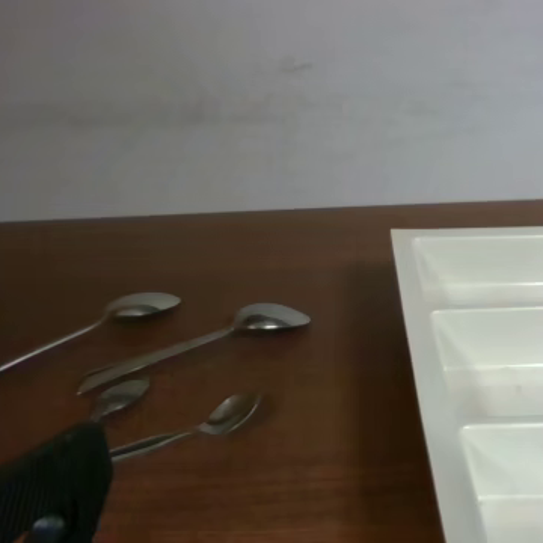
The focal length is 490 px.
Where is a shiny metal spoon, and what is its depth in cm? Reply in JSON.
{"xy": [233, 412], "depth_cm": 32.4}
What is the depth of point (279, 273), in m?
0.48
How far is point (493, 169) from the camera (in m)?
0.61
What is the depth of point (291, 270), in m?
0.49
